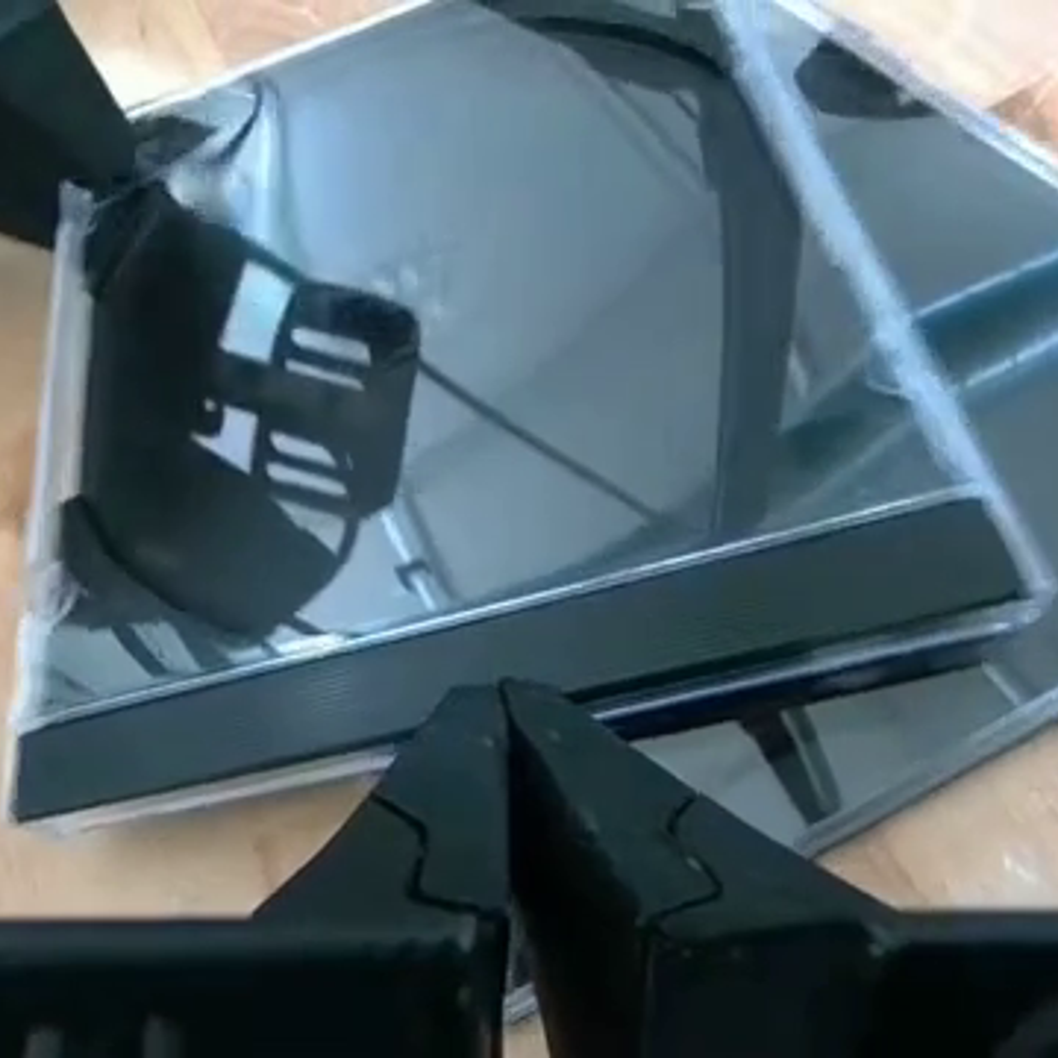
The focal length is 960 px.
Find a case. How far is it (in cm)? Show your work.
Location: (501, 415)
Opposite edges: (42, 447), (908, 313)
Span in pixels = √((908 − 42)² + (447 − 313)²) = 876 px
True span ≈ 14.9 cm
Depth = focal length × true span ÷ span in pixels = 960 × 14.9 ÷ 876 = 16.3 cm
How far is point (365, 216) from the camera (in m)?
0.189
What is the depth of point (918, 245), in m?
0.143
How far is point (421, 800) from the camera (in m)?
0.074
